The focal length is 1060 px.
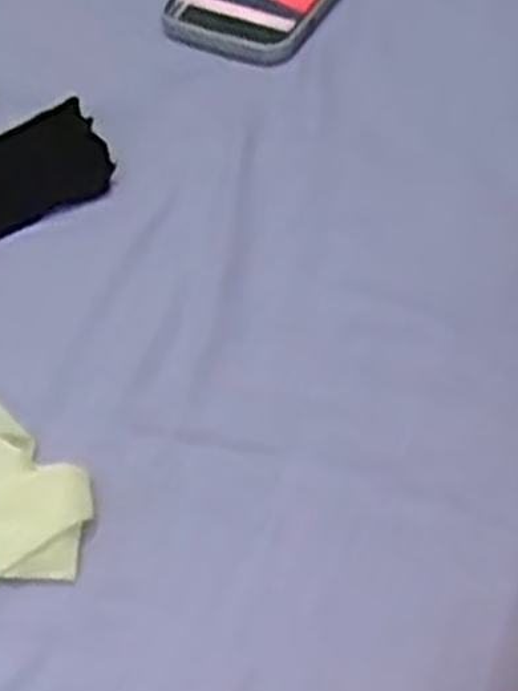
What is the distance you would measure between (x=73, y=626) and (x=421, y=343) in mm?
188

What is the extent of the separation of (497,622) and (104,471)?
6.56 inches

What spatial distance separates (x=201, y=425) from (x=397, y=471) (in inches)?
3.24

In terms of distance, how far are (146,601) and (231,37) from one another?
330 millimetres

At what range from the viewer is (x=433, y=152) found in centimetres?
51.7

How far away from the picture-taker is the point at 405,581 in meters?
0.405

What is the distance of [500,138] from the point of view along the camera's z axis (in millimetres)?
528

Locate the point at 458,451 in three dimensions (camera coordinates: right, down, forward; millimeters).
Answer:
(82, 43, 436)

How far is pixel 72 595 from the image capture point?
39.6cm

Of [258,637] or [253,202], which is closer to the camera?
[258,637]

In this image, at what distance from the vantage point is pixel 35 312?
1.555 ft

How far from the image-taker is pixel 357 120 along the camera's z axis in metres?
0.535

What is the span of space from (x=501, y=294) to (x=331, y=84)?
0.147 meters

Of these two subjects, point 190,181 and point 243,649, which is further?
point 190,181

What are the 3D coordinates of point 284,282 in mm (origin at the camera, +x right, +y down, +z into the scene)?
(11, -27, 478)

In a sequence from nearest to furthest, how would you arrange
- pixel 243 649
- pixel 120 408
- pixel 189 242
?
pixel 243 649 < pixel 120 408 < pixel 189 242

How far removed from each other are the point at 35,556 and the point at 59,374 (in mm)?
86

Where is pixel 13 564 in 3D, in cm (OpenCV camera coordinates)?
(-9.5, 8.4, 40.1)

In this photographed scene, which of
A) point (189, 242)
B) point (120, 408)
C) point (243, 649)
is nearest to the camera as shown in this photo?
point (243, 649)

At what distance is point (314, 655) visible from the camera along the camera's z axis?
1.269 feet

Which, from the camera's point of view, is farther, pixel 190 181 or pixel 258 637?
pixel 190 181

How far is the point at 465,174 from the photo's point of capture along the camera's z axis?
1.681ft

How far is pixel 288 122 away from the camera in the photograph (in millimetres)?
541
